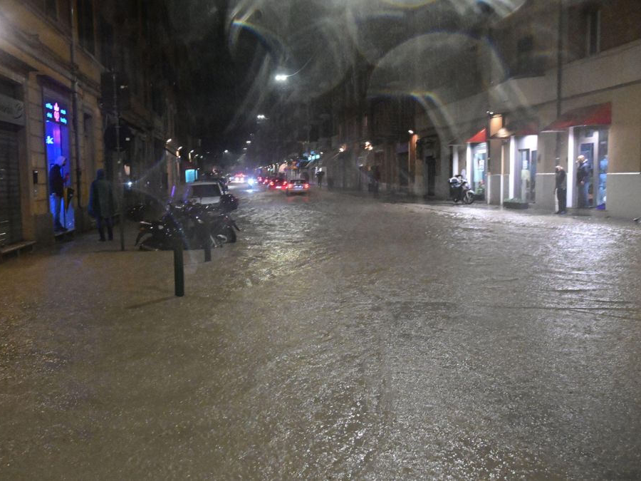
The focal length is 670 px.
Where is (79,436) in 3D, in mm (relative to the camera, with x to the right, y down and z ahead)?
(-1565, 1272, 4280)

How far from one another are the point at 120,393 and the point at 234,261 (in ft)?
24.1

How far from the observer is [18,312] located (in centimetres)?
800

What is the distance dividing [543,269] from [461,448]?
7487 millimetres

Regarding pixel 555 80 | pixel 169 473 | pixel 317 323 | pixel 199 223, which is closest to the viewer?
pixel 169 473

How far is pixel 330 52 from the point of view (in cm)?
6115

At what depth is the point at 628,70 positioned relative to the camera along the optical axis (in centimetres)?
2058

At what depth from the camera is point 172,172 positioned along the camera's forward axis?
184 feet

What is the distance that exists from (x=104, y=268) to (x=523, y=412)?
8817 millimetres

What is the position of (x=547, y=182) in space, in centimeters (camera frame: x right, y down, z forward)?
(861, -222, 2578)

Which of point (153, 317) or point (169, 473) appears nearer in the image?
point (169, 473)

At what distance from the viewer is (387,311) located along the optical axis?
7961 millimetres

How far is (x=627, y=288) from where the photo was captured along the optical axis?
9.23m

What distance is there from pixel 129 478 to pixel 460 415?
2.25m

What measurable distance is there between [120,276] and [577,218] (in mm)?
15832

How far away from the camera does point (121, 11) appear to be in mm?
28348

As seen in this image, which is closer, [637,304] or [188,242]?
[637,304]

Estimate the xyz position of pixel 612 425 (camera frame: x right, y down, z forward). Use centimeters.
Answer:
(191, 121, 446)

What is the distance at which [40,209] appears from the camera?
49.3 feet

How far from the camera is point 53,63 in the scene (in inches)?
647

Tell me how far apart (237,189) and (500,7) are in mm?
39547

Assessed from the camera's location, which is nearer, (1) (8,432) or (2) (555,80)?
(1) (8,432)

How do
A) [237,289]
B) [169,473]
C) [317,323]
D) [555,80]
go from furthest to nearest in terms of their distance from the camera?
[555,80] > [237,289] > [317,323] > [169,473]
